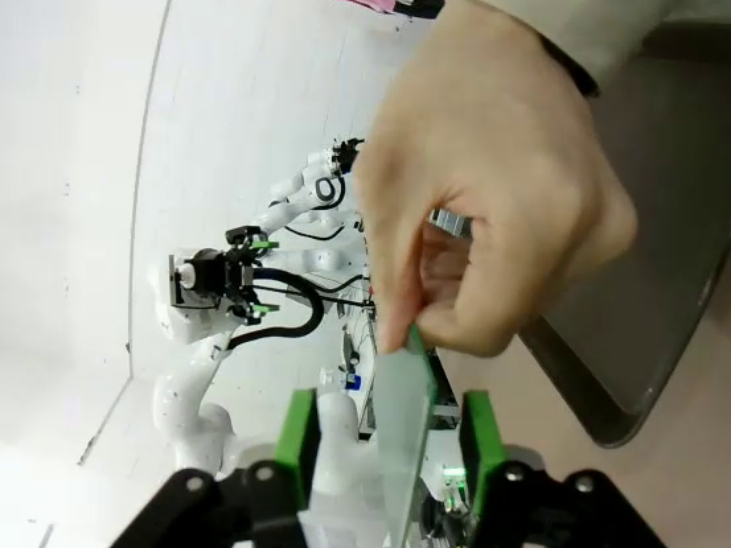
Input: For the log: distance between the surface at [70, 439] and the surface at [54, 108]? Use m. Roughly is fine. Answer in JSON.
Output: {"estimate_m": 2.5}
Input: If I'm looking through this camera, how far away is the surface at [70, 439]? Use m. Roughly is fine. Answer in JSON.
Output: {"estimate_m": 3.0}
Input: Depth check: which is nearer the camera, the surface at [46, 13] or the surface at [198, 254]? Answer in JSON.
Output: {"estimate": "surface at [198, 254]"}
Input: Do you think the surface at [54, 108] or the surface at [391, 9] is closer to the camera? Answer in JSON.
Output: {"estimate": "surface at [391, 9]"}
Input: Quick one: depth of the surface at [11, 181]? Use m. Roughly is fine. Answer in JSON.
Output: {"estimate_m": 3.0}
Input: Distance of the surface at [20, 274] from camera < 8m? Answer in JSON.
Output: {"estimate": true}
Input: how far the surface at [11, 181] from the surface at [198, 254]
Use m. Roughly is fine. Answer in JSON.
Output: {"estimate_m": 3.6}
